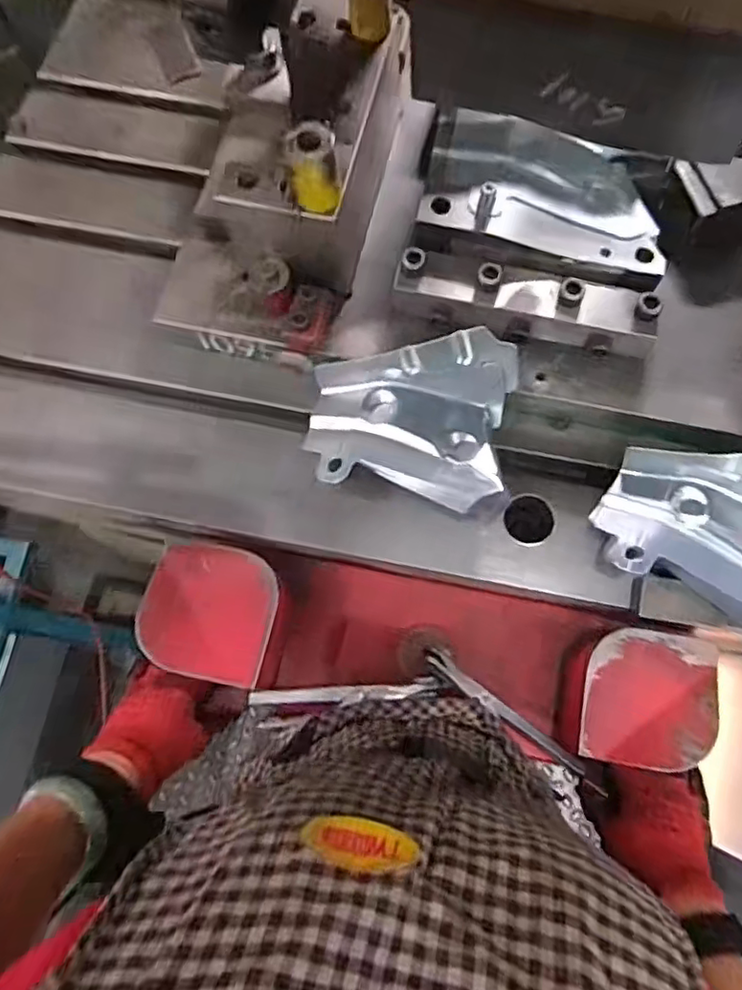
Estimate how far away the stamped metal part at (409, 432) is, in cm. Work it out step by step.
Endpoints: (309, 419), (502, 419)
Actual span ~ 18.5 cm
Apparent span = 502 - 309 = 193 px
Focal length ~ 600 px
Distance = focal length * actual span / apparent span = 600 * 18.5 / 193 = 57.5 cm
